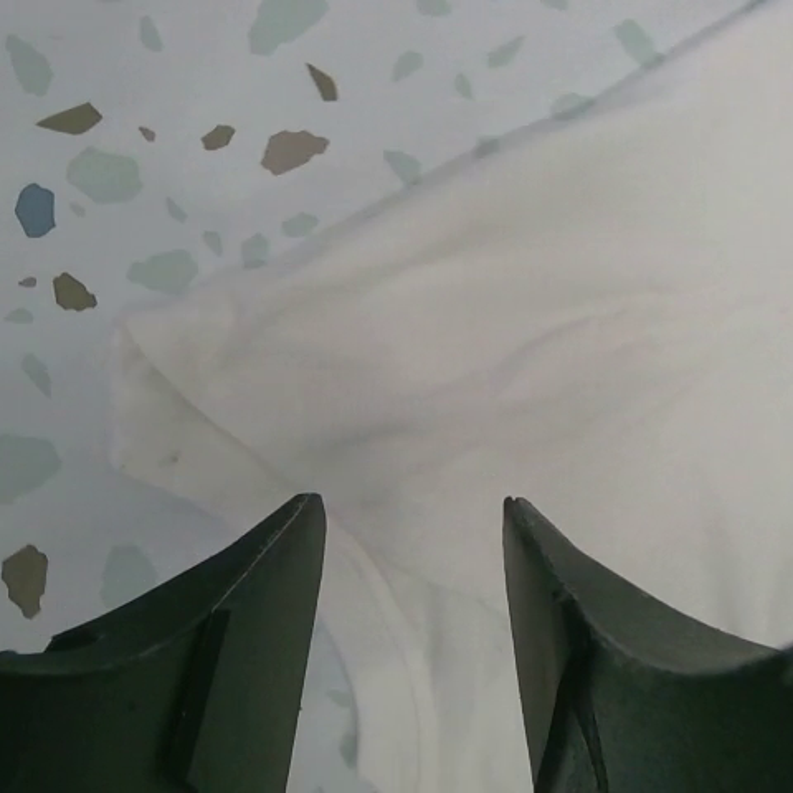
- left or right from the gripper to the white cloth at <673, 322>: Right.
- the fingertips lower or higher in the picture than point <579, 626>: Higher.
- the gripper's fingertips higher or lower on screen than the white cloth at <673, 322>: Lower.
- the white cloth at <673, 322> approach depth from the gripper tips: 9 cm.
